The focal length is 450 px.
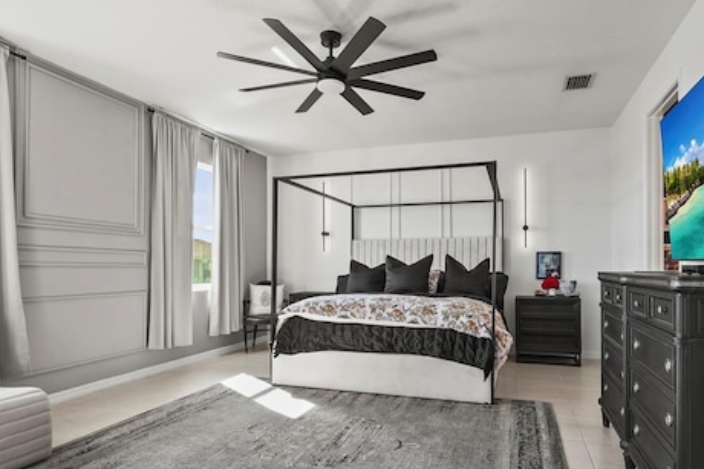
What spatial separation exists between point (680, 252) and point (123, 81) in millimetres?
4421

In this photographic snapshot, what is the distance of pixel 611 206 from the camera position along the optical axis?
16.3 ft

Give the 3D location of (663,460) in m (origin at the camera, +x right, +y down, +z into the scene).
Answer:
(1.18, 0.85, 1.58)

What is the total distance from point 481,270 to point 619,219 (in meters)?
1.54

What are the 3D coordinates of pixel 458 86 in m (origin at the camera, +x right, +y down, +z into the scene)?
(0.96, -1.32, 4.00)

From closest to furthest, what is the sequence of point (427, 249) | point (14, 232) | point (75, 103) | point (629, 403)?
point (629, 403) → point (14, 232) → point (75, 103) → point (427, 249)

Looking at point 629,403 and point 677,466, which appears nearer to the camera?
point 677,466

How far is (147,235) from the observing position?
4.63 metres

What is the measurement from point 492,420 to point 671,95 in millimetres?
2710

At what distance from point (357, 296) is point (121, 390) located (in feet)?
7.31

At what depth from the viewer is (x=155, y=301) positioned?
4570 millimetres

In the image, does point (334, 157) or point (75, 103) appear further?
point (334, 157)

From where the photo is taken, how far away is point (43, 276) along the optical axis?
3.66 metres

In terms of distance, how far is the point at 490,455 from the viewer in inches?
95.2

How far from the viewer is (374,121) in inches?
198

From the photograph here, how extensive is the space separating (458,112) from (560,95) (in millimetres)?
1000

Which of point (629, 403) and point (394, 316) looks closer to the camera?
point (629, 403)

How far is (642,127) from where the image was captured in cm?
380

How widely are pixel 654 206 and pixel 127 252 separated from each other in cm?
472

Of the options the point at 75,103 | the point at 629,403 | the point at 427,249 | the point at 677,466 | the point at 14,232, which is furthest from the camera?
the point at 427,249

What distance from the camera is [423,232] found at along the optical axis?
5.79 metres

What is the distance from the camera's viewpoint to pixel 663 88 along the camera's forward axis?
325cm

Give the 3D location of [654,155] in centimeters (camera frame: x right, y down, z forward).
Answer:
(254, -66, 361)
